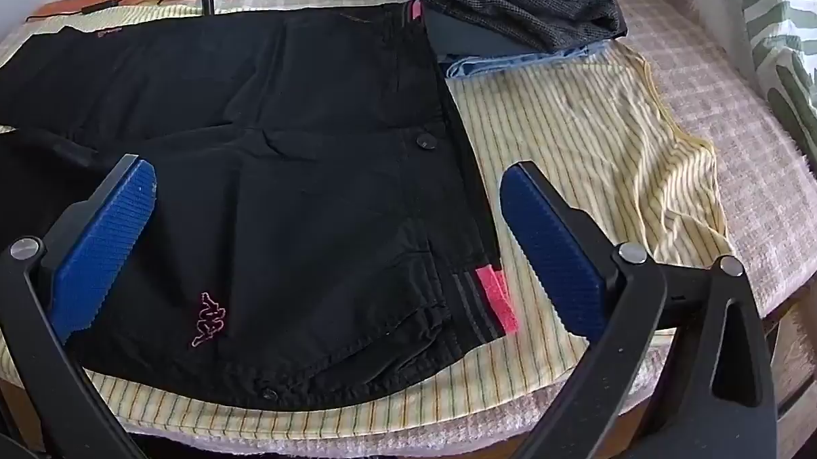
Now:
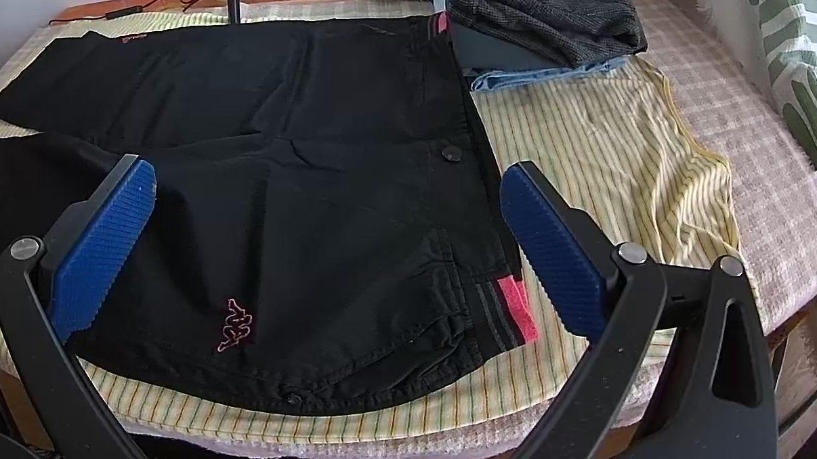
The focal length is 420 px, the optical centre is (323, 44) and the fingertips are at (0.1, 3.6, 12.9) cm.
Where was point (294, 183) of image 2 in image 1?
[267, 173]
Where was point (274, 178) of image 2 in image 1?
[247, 169]
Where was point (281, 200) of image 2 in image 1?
[254, 191]
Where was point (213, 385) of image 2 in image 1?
[187, 380]
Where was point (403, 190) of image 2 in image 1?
[378, 179]
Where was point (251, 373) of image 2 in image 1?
[225, 368]
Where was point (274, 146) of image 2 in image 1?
[247, 137]
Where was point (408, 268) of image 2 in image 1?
[383, 259]
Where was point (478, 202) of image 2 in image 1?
[454, 190]
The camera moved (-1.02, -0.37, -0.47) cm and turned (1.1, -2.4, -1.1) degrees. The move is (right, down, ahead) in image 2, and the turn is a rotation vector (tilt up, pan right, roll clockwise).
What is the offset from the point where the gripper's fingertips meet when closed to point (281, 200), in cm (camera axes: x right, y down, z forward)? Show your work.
Match in image 1: (254, 191)
Lens distortion: too large to triangulate
Estimated depth ≈ 31.3 cm
Right of the camera ≈ -3.3 cm
Down from the camera ≈ 12.2 cm
From the fingertips = (right, down, depth) - fingertips = (-3.3, 12.2, 31.3) - (0.1, 3.6, 12.9) = (-3.4, 8.6, 18.4) cm
Between the fingers? no
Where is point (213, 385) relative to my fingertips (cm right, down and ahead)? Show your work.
Match in image 1: (187, 380)
Lens distortion: too large to triangulate
Estimated depth ≈ 19.2 cm
Right of the camera ≈ -7.0 cm
Down from the camera ≈ 21.5 cm
From the fingertips = (right, down, depth) - fingertips = (-7.0, 21.5, 19.2) - (0.1, 3.6, 12.9) = (-7.1, 17.9, 6.3) cm
Between the fingers? no
